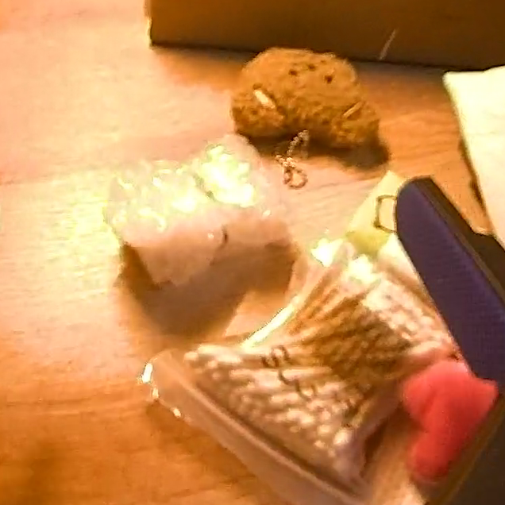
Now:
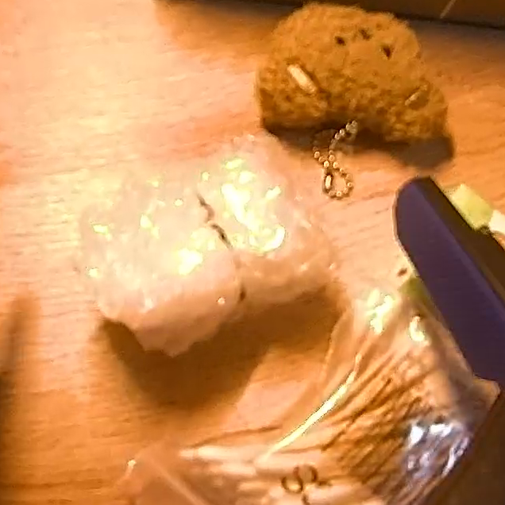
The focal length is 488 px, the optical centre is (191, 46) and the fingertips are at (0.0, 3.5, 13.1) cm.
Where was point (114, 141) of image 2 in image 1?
[126, 148]
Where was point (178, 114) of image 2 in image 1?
[172, 130]
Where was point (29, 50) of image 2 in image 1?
[56, 84]
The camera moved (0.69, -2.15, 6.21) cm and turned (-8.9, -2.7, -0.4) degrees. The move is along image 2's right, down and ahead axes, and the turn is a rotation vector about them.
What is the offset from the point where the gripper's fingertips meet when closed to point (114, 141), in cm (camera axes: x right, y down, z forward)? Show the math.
In image 1: (126, 148)
Lens distortion: small
Corrected for the turn = (126, 148) rotated by (8.9, 2.7, 0.4) degrees = (150, 70)
Disparity in y = 70 - 141 = -71 px
Pixels from centre = 70 - 46 = 24 px
Depth = (focal length × move down - pixels from centre × move ahead) / disparity = (488 × (-2.15) - 24 × 6.21) / (-71) = (-1049.2 - 149.04) / (-71) = -1198.24 / (-71) = 16.9 cm
Right of the camera = (x - centre x) × depth / focal length = (114 - 191) × 16.9 / 488 = -2.7 cm
Down from the camera = (y - centre y) × depth / focal length = (141 - 46) × 16.9 / 488 = 3.3 cm
From the fingertips = (right, down, depth) - fingertips = (-2.7, 3.3, 16.9) - (0.0, 3.5, 13.1) = (-2.7, -0.2, 3.8) cm
Would the fingertips close on that exact spot? no
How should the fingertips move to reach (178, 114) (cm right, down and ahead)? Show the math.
In image 1: (172, 130)
Lens distortion: small
Corrected for the turn = (172, 130) rotated by (8.9, 2.7, 0.4) degrees = (195, 53)
Disparity in y = 53 - 114 = -61 px
Pixels from centre = 53 - 46 = 7 px
Depth = (focal length × move down - pixels from centre × move ahead) / disparity = (488 × (-2.15) - 7 × 6.21) / (-61) = (-1049.2 - 43.47) / (-61) = -1092.67 / (-61) = 17.9 cm
Right of the camera = (x - centre x) × depth / focal length = (178 - 191) × 17.9 / 488 = -0.5 cm
Down from the camera = (y - centre y) × depth / focal length = (114 - 46) × 17.9 / 488 = 2.5 cm
From the fingertips = (right, down, depth) - fingertips = (-0.5, 2.5, 17.9) - (0.0, 3.5, 13.1) = (-0.5, -1.0, 4.8) cm
Would the fingertips close on that exact spot? no
